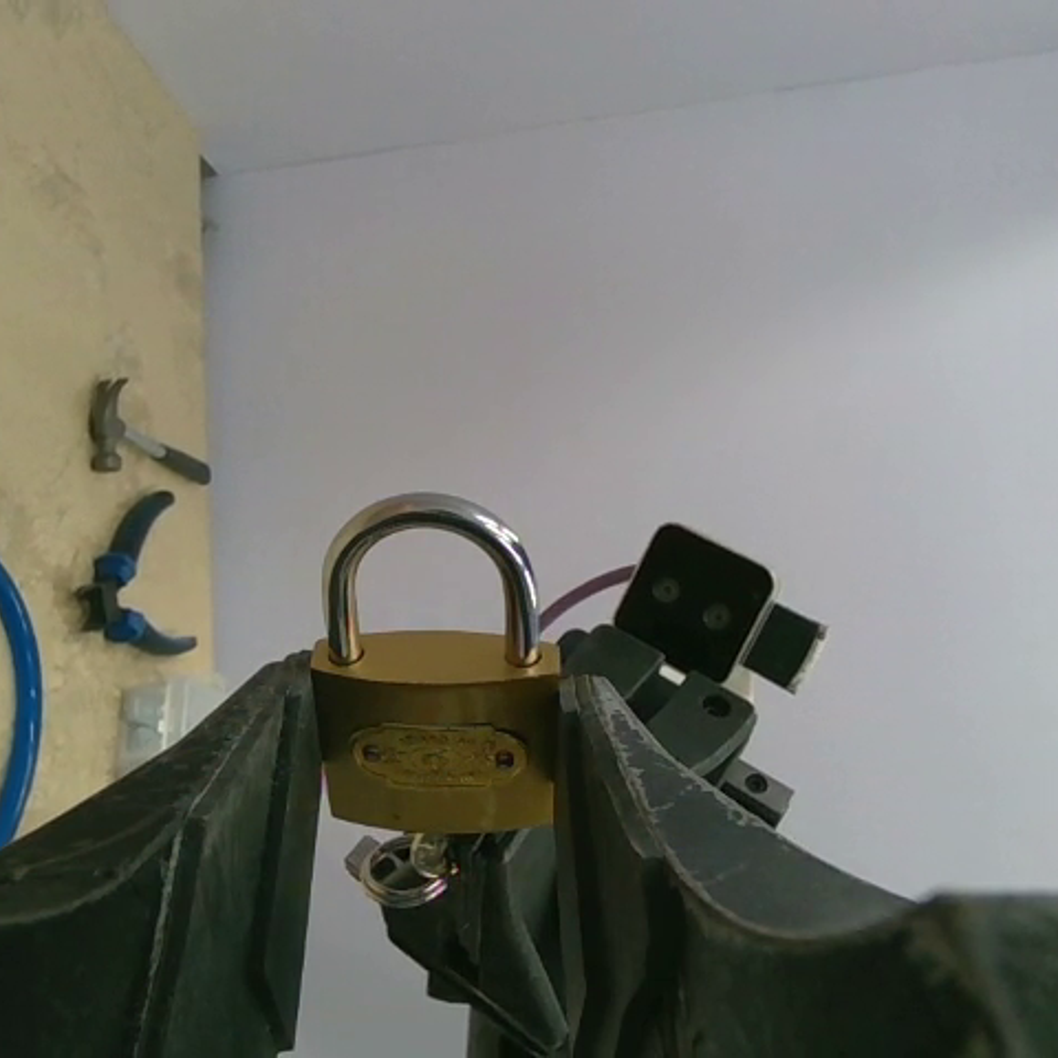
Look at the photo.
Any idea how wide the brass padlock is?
3.5 centimetres
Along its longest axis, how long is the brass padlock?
5.0 centimetres
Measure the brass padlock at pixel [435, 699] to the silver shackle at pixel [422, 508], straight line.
2.7 centimetres
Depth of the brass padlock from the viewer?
13.1 centimetres
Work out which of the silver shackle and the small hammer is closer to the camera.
The silver shackle
